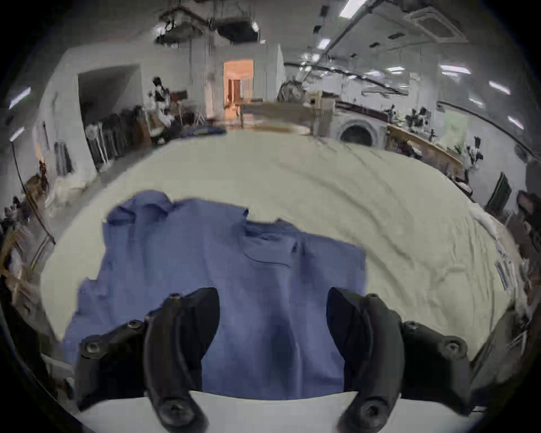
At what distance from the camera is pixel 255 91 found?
4711 millimetres

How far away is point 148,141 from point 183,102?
1.834 m

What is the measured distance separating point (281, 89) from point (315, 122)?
0.513 meters

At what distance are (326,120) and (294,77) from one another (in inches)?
22.48

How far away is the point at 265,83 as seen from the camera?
14.765 feet

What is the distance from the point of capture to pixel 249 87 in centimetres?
472.1

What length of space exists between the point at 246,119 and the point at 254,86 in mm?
4742

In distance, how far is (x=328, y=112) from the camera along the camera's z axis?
1239mm

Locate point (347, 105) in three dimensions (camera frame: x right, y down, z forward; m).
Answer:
(0.688, -1.005, 1.109)

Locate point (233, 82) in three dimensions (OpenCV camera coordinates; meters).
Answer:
(-1.416, -5.131, 4.607)

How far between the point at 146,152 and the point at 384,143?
12.850ft

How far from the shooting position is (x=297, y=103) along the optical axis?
1.224m

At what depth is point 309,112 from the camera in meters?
1.332

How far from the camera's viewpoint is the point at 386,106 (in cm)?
477.3

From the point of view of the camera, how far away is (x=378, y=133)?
4.019 ft

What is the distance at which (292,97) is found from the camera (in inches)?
51.19

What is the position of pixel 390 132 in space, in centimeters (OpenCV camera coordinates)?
(127.4, -89.8, 124.3)

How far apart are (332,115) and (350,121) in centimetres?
17.8
